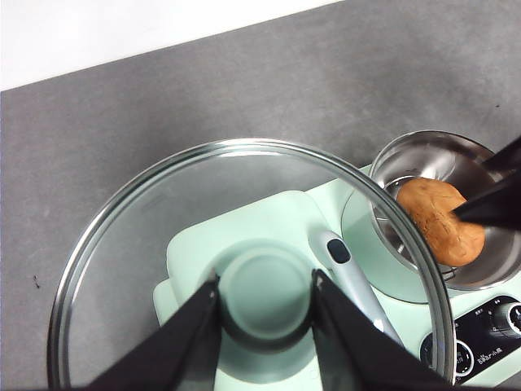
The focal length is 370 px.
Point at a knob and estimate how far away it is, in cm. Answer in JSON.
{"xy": [507, 314], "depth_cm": 37.3}
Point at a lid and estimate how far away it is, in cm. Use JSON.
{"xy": [189, 217], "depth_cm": 45.9}
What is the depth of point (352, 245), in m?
0.391
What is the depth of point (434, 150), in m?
0.387
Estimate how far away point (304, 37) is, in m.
0.601
